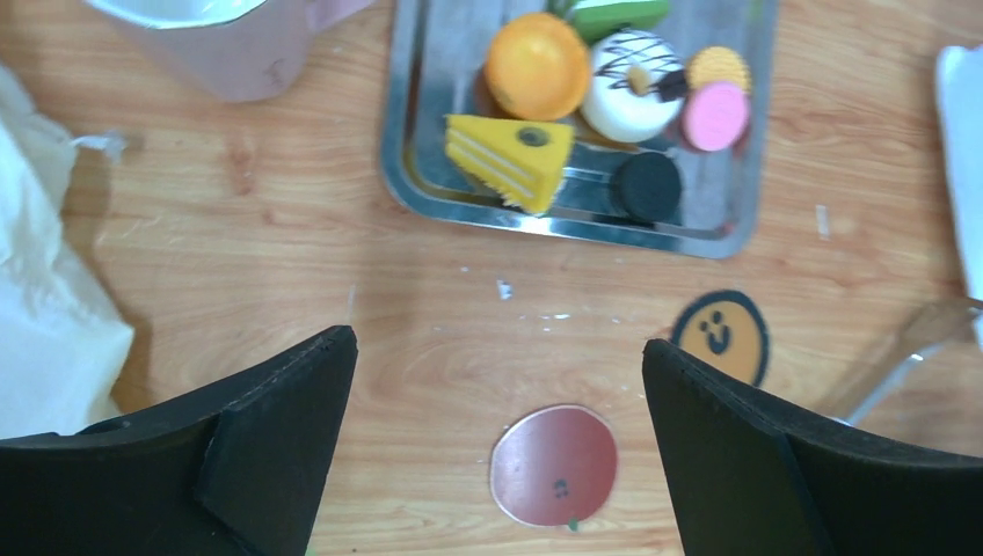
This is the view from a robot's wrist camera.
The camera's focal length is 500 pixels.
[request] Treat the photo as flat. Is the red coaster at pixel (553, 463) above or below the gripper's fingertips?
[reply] below
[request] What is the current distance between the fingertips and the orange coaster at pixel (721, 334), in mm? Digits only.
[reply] 258
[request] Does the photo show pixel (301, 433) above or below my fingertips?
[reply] below
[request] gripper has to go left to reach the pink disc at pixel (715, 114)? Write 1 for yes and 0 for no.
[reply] 0
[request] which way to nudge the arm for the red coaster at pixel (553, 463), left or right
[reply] right
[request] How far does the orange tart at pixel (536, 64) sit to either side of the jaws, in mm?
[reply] right by 18
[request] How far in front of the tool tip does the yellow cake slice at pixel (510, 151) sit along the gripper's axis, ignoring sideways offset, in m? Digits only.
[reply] 0.148
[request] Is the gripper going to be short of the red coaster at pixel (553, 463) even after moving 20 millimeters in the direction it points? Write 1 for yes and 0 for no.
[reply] 1
